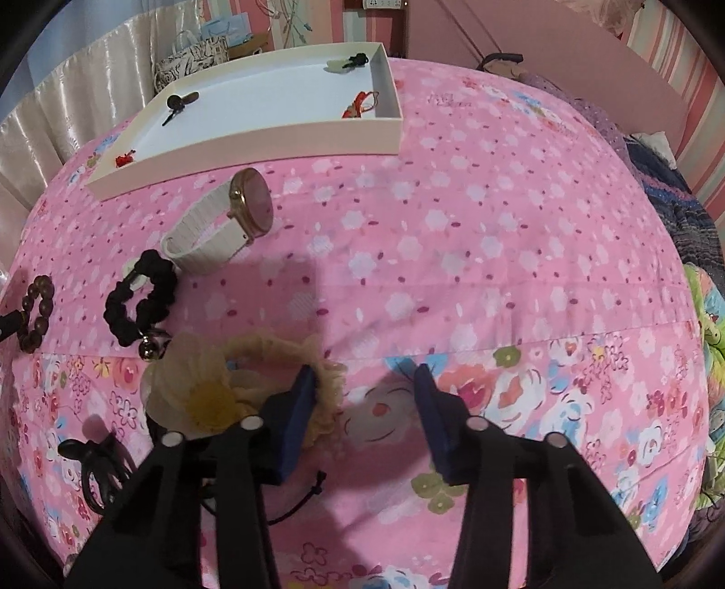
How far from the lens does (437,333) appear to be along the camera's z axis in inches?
5.48

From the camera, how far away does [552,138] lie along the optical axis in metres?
0.21

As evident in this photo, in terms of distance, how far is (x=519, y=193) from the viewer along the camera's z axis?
177 millimetres

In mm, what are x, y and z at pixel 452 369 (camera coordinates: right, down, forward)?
(45, 36, 131)

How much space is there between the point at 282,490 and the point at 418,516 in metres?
0.07

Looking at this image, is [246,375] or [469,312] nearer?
[246,375]

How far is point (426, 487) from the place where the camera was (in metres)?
0.11

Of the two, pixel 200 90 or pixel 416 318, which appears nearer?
pixel 416 318

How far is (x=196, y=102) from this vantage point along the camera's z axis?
0.27m

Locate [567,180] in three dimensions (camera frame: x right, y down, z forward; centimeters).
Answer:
(18.6, -10.7, 18.6)

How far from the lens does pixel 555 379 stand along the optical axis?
12.5 centimetres

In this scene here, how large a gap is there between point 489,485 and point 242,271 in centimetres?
16.0

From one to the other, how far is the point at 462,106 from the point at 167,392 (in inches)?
12.94

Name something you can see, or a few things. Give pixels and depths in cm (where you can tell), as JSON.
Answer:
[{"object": "cream-yellow flower hair tie", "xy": [204, 385]}, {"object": "black braided bracelet", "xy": [141, 304]}, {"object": "white-strapped watch", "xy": [218, 231], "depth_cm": 13.6}, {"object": "white tray", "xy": [254, 145], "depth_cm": 18.1}]

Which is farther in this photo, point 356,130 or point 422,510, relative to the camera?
point 356,130

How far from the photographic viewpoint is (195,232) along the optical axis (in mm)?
165

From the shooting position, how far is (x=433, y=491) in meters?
0.10
